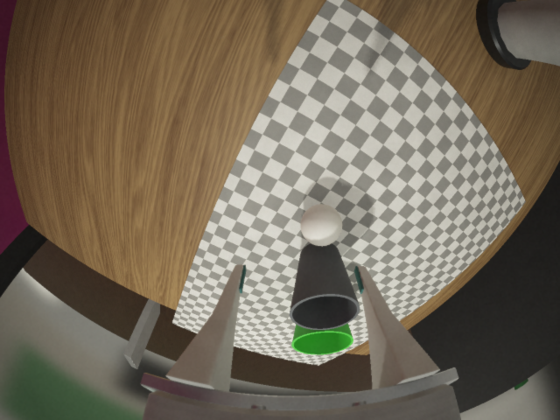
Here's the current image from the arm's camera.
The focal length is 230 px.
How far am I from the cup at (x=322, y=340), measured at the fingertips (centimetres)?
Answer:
The fingertips are 25.1 centimetres from the cup at (x=322, y=340).
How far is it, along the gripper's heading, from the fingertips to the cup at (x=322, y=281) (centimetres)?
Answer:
5.0 centimetres or so.
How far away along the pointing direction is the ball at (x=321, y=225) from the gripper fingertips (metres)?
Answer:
Roughly 0.079 metres ahead of the tips.
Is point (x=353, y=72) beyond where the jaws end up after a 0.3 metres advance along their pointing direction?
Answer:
no
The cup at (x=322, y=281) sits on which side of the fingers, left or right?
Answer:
Right, as far as I can tell.
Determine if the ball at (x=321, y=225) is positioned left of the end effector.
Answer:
no
